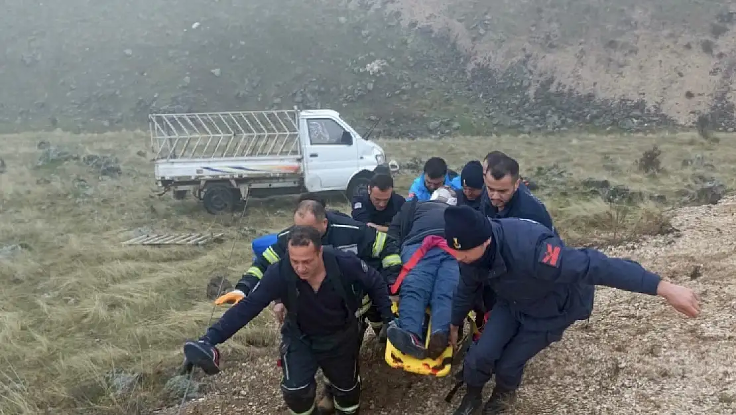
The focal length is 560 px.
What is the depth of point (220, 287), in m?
6.531
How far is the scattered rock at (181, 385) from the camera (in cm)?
444.5
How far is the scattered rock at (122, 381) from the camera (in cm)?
459.8
